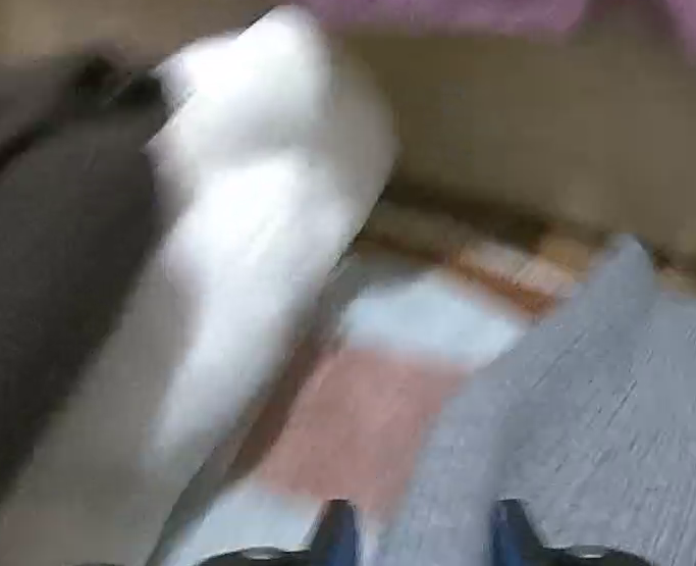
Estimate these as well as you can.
Measured in 3D, the distance from the surface at (659, 259) to the blurred white cloth seen at (265, 201) is 16 centimetres.
Along the camera's viewing axis, the surface at (659, 259) is 29 centimetres out.
Comparing the surface at (213, 291) with the surface at (657, 41), the nearer to the camera is the surface at (213, 291).
Measured in 3D, the distance from the surface at (6, 493) to the surface at (135, 241) is 6 centimetres.
The blurred white cloth seen at (265, 201) appears at a camera distance of 21 centimetres.
From the viewpoint of this photo, the surface at (6, 493) is 14 centimetres away.
